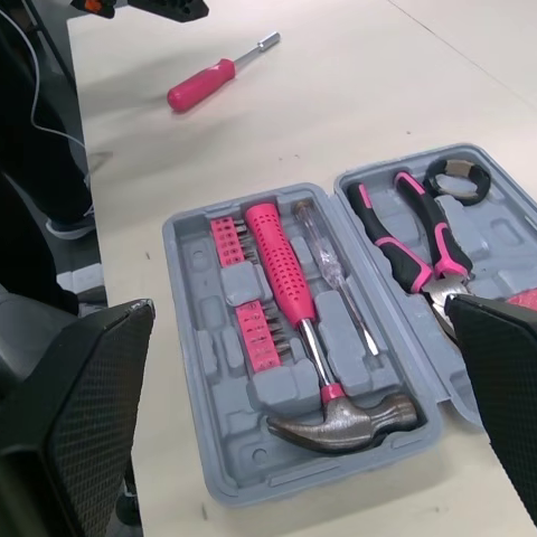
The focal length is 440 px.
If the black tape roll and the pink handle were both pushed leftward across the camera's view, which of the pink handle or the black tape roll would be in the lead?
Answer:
the pink handle
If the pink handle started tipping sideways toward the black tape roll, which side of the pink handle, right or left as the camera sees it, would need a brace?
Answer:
right
